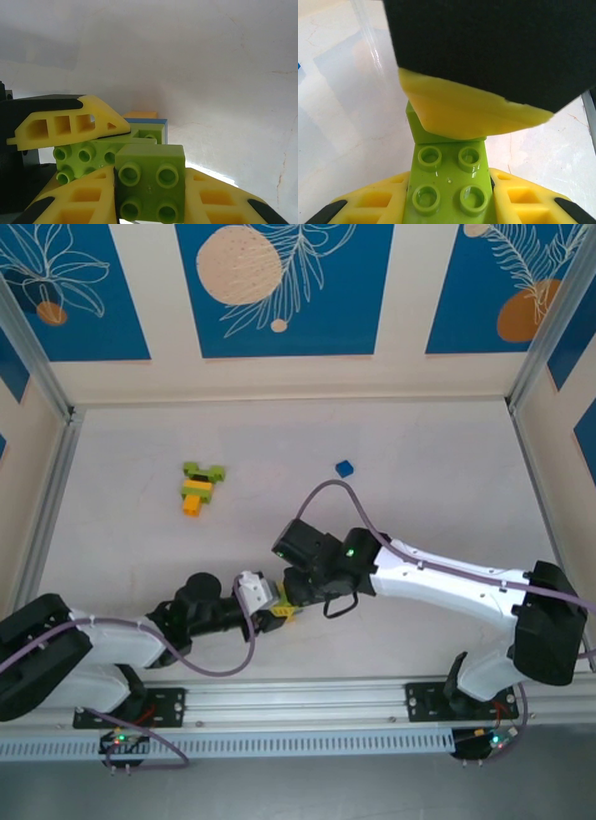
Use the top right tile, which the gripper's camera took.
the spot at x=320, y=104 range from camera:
260 millimeters
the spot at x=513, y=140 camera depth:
207 millimeters
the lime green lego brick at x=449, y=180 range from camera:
69 millimeters
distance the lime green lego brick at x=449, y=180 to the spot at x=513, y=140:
158 millimeters
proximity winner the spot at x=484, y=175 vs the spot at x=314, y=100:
The spot at x=484, y=175
